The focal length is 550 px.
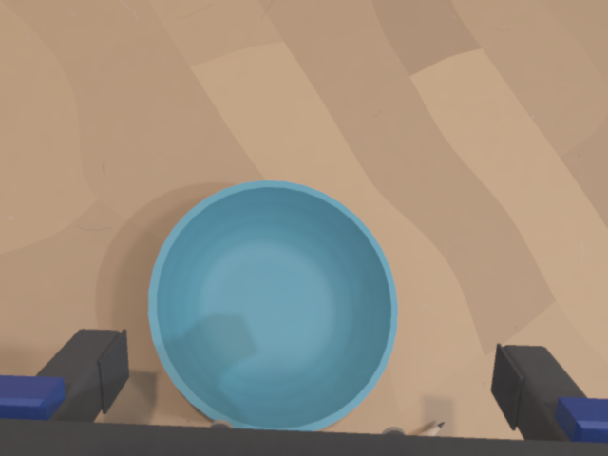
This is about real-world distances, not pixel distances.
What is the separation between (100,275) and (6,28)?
4.69 inches

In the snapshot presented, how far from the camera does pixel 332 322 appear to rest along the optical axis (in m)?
0.244

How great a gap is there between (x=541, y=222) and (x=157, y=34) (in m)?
0.221

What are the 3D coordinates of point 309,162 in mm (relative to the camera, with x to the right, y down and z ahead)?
(3, -32, 269)

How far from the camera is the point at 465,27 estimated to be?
12.75 inches

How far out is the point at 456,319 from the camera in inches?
10.57

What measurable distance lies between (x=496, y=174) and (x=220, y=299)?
0.543ft

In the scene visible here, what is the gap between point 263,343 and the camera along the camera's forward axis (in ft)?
0.769

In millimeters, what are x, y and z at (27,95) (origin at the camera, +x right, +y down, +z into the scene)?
(-120, -57, 239)

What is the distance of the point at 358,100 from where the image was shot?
28.8 centimetres

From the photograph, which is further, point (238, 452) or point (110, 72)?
point (110, 72)

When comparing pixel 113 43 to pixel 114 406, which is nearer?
pixel 114 406

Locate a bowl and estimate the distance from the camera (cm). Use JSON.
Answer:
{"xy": [273, 307], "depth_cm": 24.0}

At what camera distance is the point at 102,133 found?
9.59 inches

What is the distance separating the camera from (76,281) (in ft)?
0.734

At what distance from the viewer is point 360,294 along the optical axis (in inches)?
9.55

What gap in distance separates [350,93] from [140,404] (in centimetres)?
17.9

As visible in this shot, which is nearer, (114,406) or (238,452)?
(238,452)
